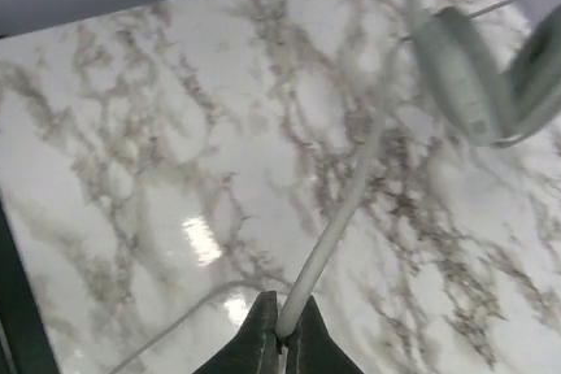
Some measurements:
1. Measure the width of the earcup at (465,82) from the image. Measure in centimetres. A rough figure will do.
5 cm
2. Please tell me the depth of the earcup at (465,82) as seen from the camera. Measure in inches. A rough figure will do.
Around 16 in.
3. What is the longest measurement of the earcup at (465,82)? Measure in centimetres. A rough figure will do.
12 cm or so.
